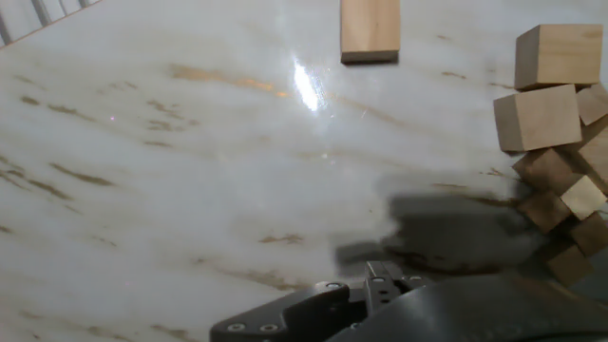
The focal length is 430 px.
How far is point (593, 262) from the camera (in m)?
0.411
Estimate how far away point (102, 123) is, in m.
0.433
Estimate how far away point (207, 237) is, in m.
0.436
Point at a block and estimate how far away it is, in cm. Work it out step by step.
Position in the image: (558, 48)
Edge pixels: (559, 25), (559, 84)
Size in pixels = 84 − 25 = 59 px
Real size ≈ 4.8 cm
Depth = focal length × real size ÷ size in pixels = 430 × 4.8 ÷ 59 = 35.0 cm
